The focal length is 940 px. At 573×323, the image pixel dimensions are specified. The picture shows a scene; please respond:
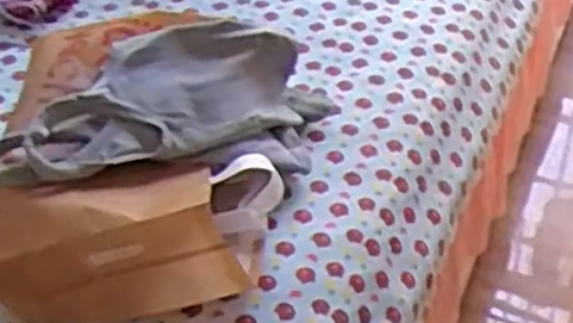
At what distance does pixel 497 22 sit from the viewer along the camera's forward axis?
1.348m

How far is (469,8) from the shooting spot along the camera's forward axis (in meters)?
1.339

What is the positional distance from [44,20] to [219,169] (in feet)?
1.562

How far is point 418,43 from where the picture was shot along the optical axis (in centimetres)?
126.5

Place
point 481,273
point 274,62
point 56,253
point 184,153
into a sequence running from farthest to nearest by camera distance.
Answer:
1. point 481,273
2. point 274,62
3. point 184,153
4. point 56,253

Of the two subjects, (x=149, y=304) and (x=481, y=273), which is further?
(x=481, y=273)

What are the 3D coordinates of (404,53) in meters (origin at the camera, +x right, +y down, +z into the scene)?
(0.159, -0.146, 1.257)

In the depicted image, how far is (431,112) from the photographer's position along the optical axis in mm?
1193

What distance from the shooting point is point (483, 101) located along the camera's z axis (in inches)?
49.42

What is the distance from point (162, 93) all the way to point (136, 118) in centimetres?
4.3

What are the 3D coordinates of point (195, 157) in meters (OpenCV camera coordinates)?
(-0.094, -0.004, 0.986)

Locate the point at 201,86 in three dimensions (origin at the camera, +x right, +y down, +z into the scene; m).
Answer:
(-0.091, -0.081, 1.021)

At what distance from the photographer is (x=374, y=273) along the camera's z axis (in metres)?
1.036

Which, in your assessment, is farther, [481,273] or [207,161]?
[481,273]

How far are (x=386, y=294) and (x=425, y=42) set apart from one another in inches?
15.71

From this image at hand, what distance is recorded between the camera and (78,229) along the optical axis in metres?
0.884

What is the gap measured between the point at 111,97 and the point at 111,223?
0.165 metres

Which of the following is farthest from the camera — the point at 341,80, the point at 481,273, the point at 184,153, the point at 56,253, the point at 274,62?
the point at 481,273

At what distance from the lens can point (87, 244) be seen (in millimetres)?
879

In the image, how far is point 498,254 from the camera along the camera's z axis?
1498 millimetres

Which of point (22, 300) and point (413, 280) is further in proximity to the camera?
point (413, 280)

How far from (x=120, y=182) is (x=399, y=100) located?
1.317 feet

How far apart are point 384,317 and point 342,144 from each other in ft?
0.721
